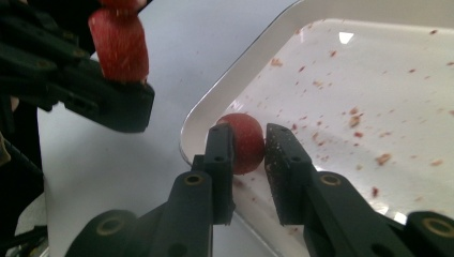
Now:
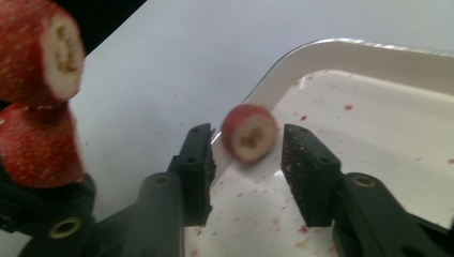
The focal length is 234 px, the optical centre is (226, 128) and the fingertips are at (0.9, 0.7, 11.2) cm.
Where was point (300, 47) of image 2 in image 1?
[300, 0]
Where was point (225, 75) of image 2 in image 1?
[239, 33]
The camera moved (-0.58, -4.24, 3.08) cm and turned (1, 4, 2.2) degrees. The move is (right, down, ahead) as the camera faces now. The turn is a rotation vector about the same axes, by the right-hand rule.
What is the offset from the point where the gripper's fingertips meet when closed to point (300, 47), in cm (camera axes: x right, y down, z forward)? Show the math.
Same point in image 1: (300, 0)
Lens distortion: small
With the camera's turn undone = (300, 0) rotated by (-1, -4, -2.2) degrees = (277, 5)
Parallax in y = 5 − 47 = -42 px
Pixels from centre = 5 − 128 = -123 px
Depth = (focal length × move down − pixels from centre × move ahead) / parallax = (234 × (-4.24) − (-123) × 3.08) / (-42) = (-992.16 − (-378.84)) / (-42) = -613.32 / (-42) = 14.6 cm
Right of the camera = (x − centre x) × depth / focal length = (300 − 226) × 14.6 / 234 = 4.6 cm
Down from the camera = (y − centre y) × depth / focal length = (47 − 128) × 14.6 / 234 = -5.1 cm
Offset = (right, down, depth) − fingertips = (4.6, -5.1, 14.6) − (0.9, 0.7, 11.2) = (3.7, -5.8, 3.4) cm
Between the fingers? no
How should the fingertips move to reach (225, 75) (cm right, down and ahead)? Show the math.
Same point in image 1: (239, 33)
Lens distortion: small
With the camera's turn undone = (239, 33) rotated by (-1, -4, -2.2) degrees = (219, 38)
Parallax in y = 38 − 75 = -37 px
Pixels from centre = 38 − 128 = -90 px
Depth = (focal length × move down − pixels from centre × move ahead) / parallax = (234 × (-4.24) − (-90) × 3.08) / (-37) = (-992.16 − (-277.2)) / (-37) = -714.96 / (-37) = 19.3 cm
Right of the camera = (x − centre x) × depth / focal length = (225 − 226) × 19.3 / 234 = -0.1 cm
Down from the camera = (y − centre y) × depth / focal length = (75 − 128) × 19.3 / 234 = -4.4 cm
Offset = (right, down, depth) − fingertips = (-0.1, -4.4, 19.3) − (0.9, 0.7, 11.2) = (-1.0, -5.1, 8.1) cm
Between the fingers? no
